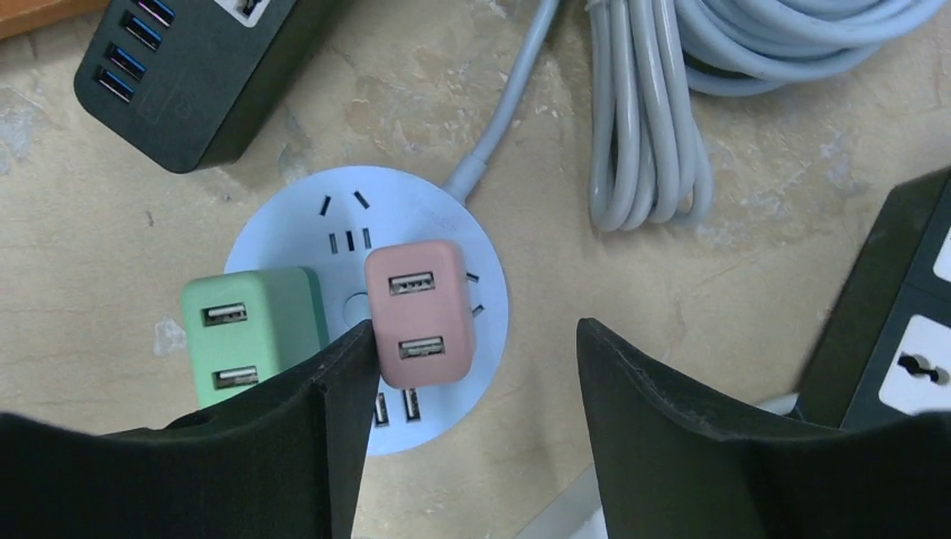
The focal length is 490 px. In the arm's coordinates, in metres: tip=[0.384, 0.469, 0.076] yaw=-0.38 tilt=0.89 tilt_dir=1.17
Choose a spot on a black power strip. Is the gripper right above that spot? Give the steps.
Black power strip: pixel (190, 64)
Spot straight below the gripper: (479, 327)
Gap right in the image ≈ -0.098 m
Gap up in the image ≈ 0.089 m
Image right, in the arm's axes = (cos(yaw), sin(yaw)) = (cos(-0.38), sin(-0.38)) = (0.929, -0.371)
Image up, in the arm's axes = (-sin(yaw), cos(yaw)) = (0.371, 0.929)
Move = gap right * image right + gap up * image up = -0.098 * (0.929, -0.371) + 0.089 * (0.371, 0.929) = (-0.058, 0.119) m
Target = tip + move = (0.384, 0.469) + (-0.058, 0.119) = (0.326, 0.588) m
Length of the move = sqrt((-0.058)^2 + 0.119^2) = 0.132 m
Lined up (within 0.02 m)? 0.132 >= 0.02, so no
